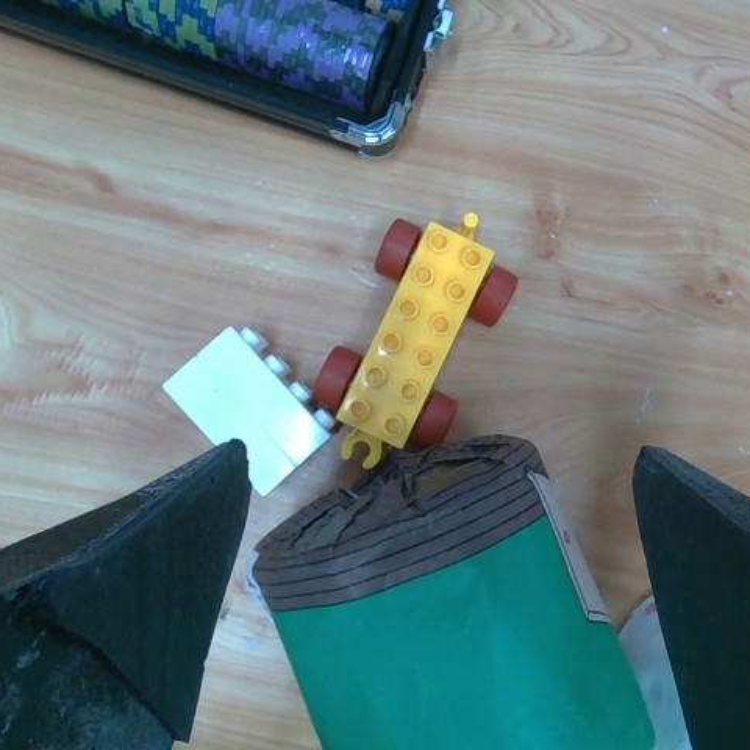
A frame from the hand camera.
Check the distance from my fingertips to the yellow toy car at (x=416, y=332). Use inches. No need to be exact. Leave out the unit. 6
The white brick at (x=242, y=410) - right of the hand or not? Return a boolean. false
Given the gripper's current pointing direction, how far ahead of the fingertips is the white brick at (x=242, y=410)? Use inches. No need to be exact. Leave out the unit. 3
